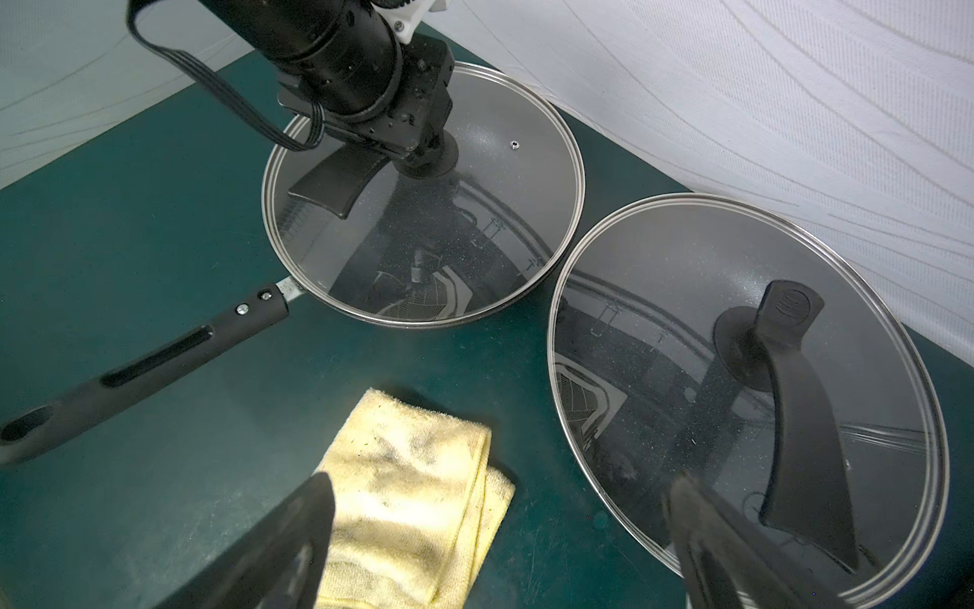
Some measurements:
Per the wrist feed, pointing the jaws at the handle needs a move up.
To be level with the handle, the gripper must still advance 0.177 m.
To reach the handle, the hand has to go left.
